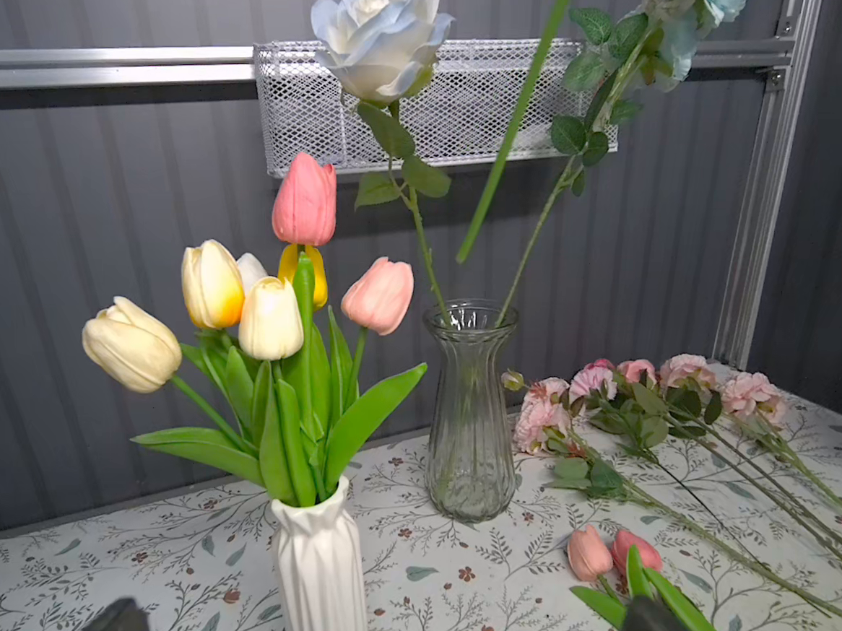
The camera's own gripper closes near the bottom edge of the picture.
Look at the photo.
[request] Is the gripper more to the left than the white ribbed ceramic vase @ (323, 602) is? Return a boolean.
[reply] False
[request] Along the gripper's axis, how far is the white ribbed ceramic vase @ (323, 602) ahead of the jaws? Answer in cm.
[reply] 14.8 cm
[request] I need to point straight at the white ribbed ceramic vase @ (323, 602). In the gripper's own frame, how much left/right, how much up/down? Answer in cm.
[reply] 3.6 cm left and 19.4 cm down
